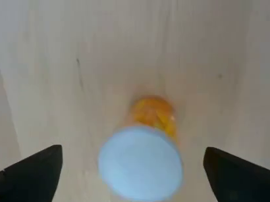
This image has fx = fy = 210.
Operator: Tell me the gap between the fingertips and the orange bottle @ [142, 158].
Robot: 0.6 cm
